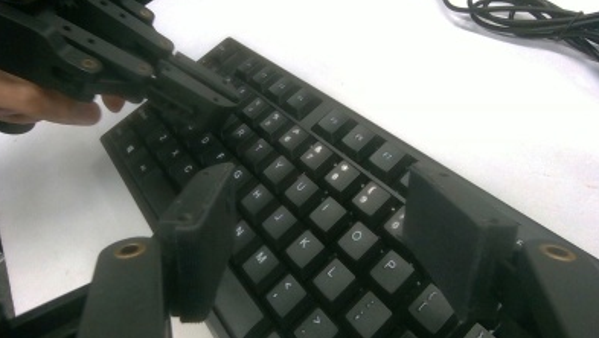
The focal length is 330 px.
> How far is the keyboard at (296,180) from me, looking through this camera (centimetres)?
That's 17 cm.
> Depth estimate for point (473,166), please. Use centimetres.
I'd estimate 17 cm.
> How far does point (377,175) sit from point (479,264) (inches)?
It's about 4 in.
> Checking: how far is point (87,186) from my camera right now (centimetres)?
About 24 cm.
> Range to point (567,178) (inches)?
I'd estimate 6 in.
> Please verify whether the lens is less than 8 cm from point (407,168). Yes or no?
No.
